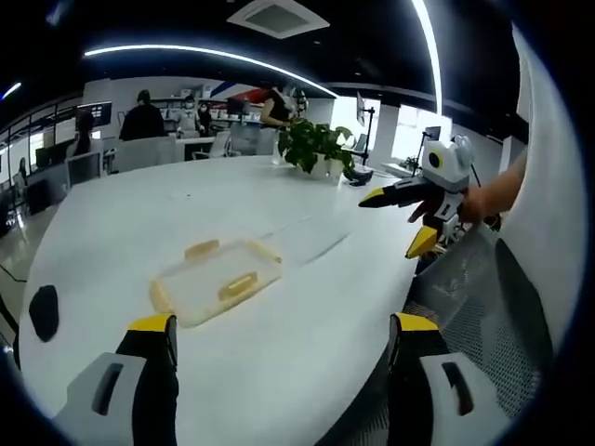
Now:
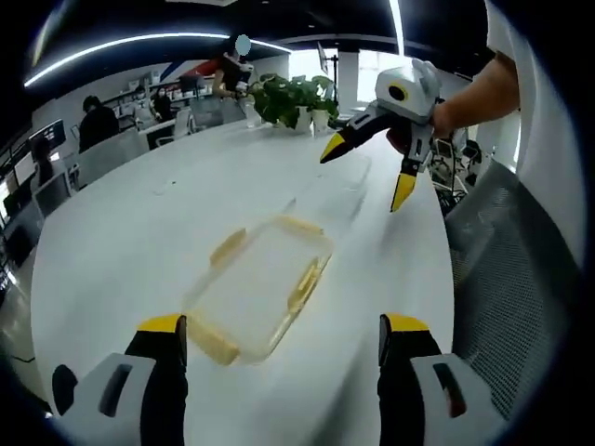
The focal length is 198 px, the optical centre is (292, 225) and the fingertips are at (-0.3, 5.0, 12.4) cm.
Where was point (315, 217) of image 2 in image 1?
[282, 249]
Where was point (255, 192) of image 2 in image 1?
[246, 219]
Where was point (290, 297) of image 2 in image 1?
[220, 291]
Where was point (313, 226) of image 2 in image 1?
[274, 254]
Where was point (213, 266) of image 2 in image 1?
[185, 259]
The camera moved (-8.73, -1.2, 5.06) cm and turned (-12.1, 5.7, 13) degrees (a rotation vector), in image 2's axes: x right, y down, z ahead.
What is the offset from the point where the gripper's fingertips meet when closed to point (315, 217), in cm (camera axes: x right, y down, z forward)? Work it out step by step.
In image 1: (282, 249)
Lens distortion: small
Corrected for the turn = (282, 249) rotated by (12.1, -5.7, -13) degrees = (263, 211)
Shift in x = 263 − 315 = -52 px
Pixels from centre = 263 − 292 = -29 px
Depth = (focal length × move right − pixels from centre × move ahead) / shift = (198 × (-8.73) − (-29) × 5.06) / (-52) = (-1728.54 − (-146.74)) / (-52) = -1581.8 / (-52) = 30.4 cm
Right of the camera = (x − centre x) × depth / focal length = (315 − 292) × 30.4 / 198 = 3.5 cm
Down from the camera = (y − centre y) × depth / focal length = (217 − 225) × 30.4 / 198 = -1.2 cm
From the fingertips = (right, down, depth) − fingertips = (3.5, -1.2, 30.4) − (-0.3, 5.0, 12.4) = (3.8, -6.2, 18.0) cm
If I closed now, would that point be between the fingertips? no
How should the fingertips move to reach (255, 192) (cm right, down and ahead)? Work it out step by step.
In image 1: (246, 219)
Lens distortion: small
Corrected for the turn = (246, 219) rotated by (12.1, -5.7, -13) degrees = (218, 189)
Shift in x = 218 − 255 = -37 px
Pixels from centre = 218 − 292 = -74 px
Depth = (focal length × move right − pixels from centre × move ahead) / shift = (198 × (-8.73) − (-74) × 5.06) / (-37) = (-1728.54 − (-374.44)) / (-37) = -1354.1 / (-37) = 36.6 cm
Right of the camera ≈ -7.2 cm
Down from the camera ≈ -6.1 cm
From the fingertips = (right, down, depth) − fingertips = (-7.2, -6.1, 36.6) − (-0.3, 5.0, 12.4) = (-6.9, -11.1, 24.2) cm
If I closed now, would that point be between the fingertips? no
